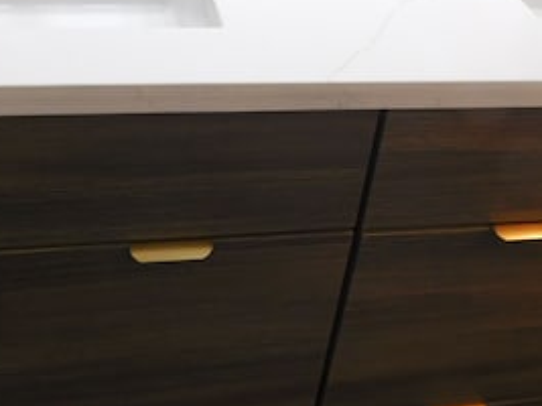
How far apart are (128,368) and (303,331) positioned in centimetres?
20

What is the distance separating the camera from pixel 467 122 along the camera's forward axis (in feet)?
2.79

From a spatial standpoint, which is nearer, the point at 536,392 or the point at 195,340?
the point at 195,340

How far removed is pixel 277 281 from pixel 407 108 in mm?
248

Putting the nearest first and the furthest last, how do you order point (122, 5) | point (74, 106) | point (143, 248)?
point (74, 106)
point (143, 248)
point (122, 5)

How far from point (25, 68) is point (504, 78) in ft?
1.42

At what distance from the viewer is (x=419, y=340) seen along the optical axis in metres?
1.06

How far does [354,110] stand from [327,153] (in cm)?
5

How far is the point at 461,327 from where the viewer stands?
106 centimetres

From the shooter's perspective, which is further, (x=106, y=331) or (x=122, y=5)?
(x=122, y=5)

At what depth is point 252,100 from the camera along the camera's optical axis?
778 millimetres

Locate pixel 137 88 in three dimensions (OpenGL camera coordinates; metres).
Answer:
(-0.11, 0.10, -0.75)

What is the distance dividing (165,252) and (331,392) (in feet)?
1.08

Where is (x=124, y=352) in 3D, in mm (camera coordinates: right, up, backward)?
(-160, -162, -976)

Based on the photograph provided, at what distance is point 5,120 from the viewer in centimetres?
75

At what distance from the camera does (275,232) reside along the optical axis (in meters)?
0.91

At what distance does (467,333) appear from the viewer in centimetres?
107

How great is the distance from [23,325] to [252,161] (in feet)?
1.00

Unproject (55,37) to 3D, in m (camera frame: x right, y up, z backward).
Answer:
(-0.20, 0.15, -0.79)

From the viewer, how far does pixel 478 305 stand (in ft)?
3.42

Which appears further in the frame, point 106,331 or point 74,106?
point 106,331

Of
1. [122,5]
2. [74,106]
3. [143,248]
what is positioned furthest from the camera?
[122,5]

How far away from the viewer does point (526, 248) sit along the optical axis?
992 mm
